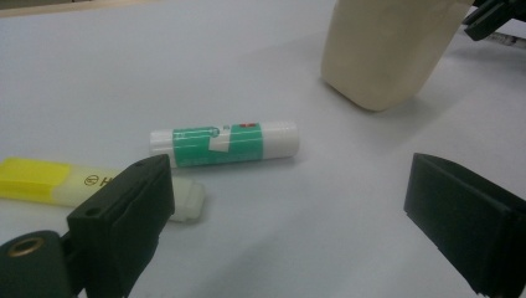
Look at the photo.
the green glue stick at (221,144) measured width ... 2.4 cm
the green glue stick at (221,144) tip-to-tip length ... 9.6 cm
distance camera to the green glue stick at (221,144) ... 17.3 cm
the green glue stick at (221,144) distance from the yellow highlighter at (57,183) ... 9.6 cm
